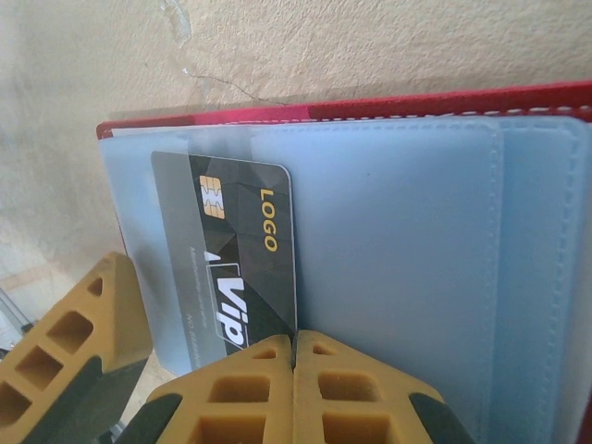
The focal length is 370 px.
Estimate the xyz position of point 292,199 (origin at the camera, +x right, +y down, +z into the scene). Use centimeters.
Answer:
(0.0, -0.5, 8.1)

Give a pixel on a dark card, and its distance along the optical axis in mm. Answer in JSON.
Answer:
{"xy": [236, 268], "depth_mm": 100}

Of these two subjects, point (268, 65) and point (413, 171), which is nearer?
point (413, 171)

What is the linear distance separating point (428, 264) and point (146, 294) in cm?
11.2

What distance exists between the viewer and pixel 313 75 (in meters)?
0.077

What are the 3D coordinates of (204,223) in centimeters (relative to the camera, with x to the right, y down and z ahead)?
(-2.5, 0.1, 10.2)

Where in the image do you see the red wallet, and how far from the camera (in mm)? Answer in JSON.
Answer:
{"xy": [398, 268], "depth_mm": 70}

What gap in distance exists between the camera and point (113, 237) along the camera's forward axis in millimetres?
179

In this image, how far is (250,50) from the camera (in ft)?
0.282

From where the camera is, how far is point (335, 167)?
0.071 meters

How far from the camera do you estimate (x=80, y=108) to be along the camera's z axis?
0.517ft

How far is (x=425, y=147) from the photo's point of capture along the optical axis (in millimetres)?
59

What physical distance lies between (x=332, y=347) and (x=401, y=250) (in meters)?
0.029

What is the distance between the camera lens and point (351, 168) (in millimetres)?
69

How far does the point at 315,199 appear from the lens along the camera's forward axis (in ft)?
0.252

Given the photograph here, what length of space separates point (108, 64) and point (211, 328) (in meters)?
0.100

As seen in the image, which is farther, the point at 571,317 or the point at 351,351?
the point at 351,351

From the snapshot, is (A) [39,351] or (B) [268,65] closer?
(B) [268,65]

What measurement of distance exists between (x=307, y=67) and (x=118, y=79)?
0.085 metres
